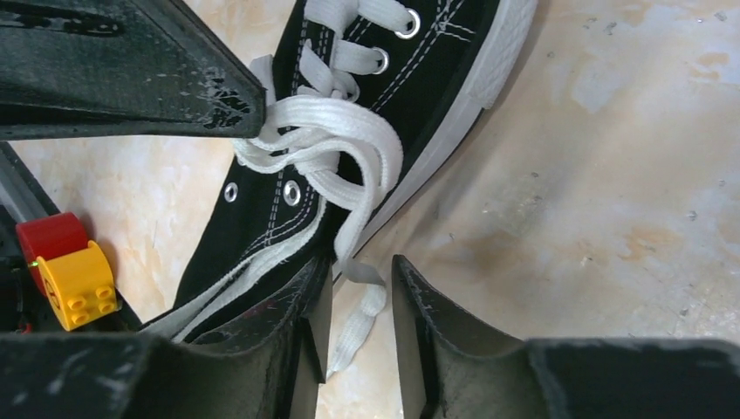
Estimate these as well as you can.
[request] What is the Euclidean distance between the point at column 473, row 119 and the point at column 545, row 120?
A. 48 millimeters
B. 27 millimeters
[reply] B
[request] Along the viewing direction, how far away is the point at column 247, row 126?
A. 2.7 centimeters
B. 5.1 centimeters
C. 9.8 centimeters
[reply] C
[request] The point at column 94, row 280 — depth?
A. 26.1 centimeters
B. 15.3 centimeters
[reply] A
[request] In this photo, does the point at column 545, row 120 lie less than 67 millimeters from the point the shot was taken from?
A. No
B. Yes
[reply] A
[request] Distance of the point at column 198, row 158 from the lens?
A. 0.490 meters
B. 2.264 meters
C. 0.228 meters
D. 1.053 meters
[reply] C
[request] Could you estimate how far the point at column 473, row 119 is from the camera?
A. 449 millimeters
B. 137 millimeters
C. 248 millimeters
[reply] B
